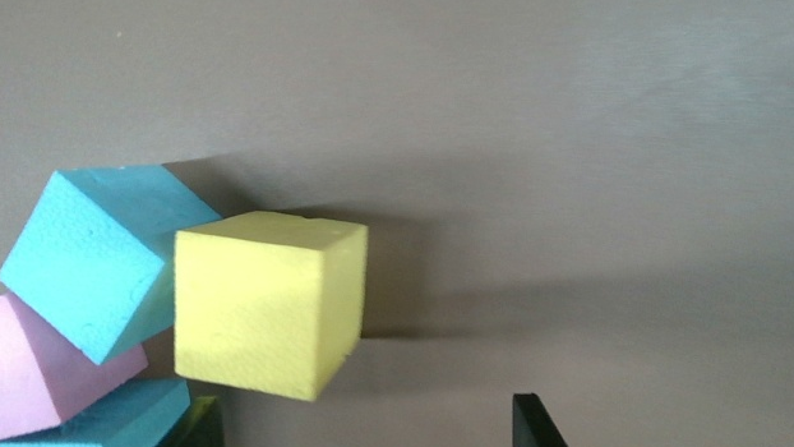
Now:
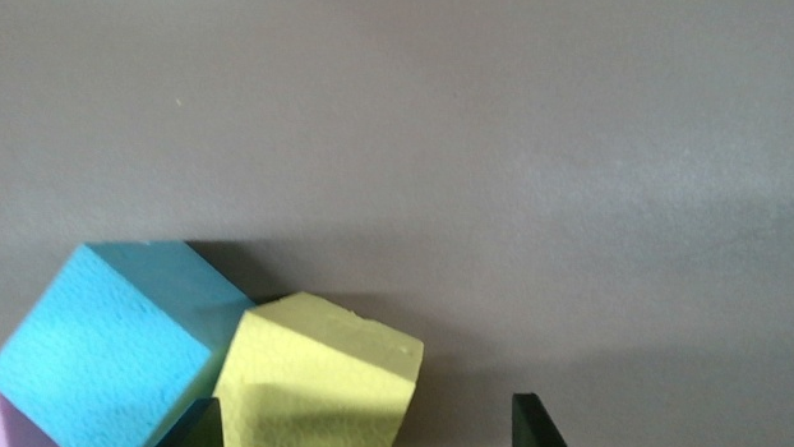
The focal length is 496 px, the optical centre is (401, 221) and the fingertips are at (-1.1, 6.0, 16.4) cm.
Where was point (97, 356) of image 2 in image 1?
[78, 264]
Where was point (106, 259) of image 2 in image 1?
[75, 184]
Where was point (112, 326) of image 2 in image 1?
[87, 239]
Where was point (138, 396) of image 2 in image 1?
[113, 296]
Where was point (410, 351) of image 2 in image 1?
[343, 232]
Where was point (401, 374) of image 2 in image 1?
[315, 247]
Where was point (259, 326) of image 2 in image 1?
[192, 239]
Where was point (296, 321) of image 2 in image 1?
[233, 229]
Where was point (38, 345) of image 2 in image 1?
[34, 254]
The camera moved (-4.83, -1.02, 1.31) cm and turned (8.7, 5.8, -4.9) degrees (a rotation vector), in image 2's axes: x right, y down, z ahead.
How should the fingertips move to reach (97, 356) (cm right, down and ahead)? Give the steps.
Match in image 1: (78, 264)
Lens distortion: small
Corrected for the turn = (78, 264) rotated by (-8.7, -5.8, 4.9) degrees = (-13, 315)
Shift in x = -13 - 97 = -110 px
Pixels from centre = -13 - 401 = -414 px
Depth = (focal length × move right - pixels from centre × move ahead) / shift = (496 × (-4.83) - (-414) × 1.31) / (-110) = (-2395.68 - (-542.34)) / (-110) = -1853.34 / (-110) = 16.8 cm
Right of the camera ≈ -10.4 cm
Down from the camera ≈ 4.7 cm
Offset = (right, down, depth) - fingertips = (-10.4, 4.7, 16.8) - (-1.1, 6.0, 16.4) = (-9.3, -1.3, 0.4) cm
Between the fingers? no
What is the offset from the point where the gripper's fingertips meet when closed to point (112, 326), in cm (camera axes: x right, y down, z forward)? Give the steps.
Match in image 1: (87, 239)
Lens distortion: small
Corrected for the turn = (87, 239) rotated by (-8.7, -5.8, 4.9) degrees = (3, 288)
Shift in x = 3 - 112 = -109 px
Pixels from centre = 3 - 401 = -398 px
Depth = (focal length × move right - pixels from centre × move ahead) / shift = (496 × (-4.83) - (-398) × 1.31) / (-109) = (-2395.68 - (-521.38)) / (-109) = -1874.3 / (-109) = 17.2 cm
Right of the camera = (x - centre x) × depth / focal length = (112 - 401) × 17.2 / 496 = -10.0 cm
Down from the camera = (y - centre y) × depth / focal length = (326 - 221) × 17.2 / 496 = 3.6 cm
Offset = (right, down, depth) - fingertips = (-10.0, 3.6, 17.2) - (-1.1, 6.0, 16.4) = (-8.9, -2.4, 0.8) cm
Between the fingers? no
